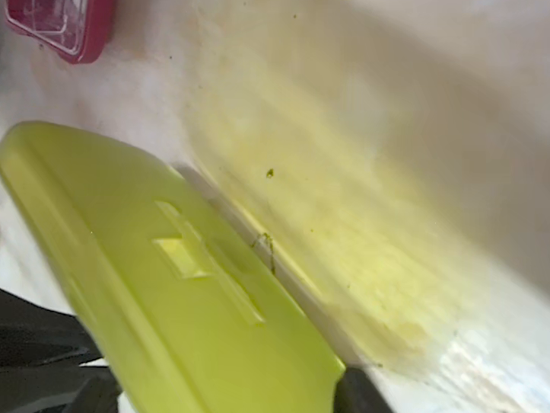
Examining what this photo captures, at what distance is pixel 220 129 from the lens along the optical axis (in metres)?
0.17

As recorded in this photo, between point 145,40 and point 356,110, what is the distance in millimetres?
90

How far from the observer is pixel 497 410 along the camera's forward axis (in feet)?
0.44

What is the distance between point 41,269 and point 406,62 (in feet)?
0.67

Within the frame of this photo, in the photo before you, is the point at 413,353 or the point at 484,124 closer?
the point at 484,124

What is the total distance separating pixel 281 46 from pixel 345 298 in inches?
2.78

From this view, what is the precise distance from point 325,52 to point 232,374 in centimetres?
8.2

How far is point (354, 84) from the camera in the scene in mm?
139

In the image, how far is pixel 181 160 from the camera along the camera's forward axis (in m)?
0.18

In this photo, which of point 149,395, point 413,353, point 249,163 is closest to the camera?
point 149,395

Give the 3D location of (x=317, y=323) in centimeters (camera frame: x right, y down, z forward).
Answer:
(1.2, 3.1, 16.1)

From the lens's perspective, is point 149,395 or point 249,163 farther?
point 249,163

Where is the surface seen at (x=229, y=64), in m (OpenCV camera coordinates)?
(-0.015, -0.044, 0.163)

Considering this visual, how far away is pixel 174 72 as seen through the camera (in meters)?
0.18

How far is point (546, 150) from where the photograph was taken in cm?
11.7

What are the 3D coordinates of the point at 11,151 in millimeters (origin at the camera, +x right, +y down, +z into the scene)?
(-72, -14, 133)

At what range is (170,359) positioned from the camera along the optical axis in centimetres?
11.3

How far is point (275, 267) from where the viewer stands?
0.17m

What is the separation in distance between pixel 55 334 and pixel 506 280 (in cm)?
15.6

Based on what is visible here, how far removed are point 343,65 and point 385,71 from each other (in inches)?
0.48

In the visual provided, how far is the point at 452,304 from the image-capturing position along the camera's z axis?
13.6 cm

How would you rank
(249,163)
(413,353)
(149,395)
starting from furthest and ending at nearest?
(249,163) → (413,353) → (149,395)
